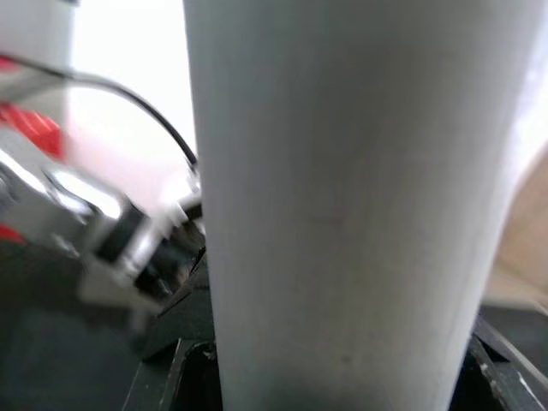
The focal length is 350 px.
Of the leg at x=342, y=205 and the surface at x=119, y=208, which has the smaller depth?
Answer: the leg at x=342, y=205
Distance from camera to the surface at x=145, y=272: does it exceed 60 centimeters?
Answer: no
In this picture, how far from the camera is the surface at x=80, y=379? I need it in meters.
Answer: 0.241 meters
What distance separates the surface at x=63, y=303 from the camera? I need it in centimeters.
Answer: 29.0 centimeters
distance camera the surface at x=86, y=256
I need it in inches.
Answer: 9.3 inches
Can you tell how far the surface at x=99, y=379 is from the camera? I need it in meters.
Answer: 0.247 meters
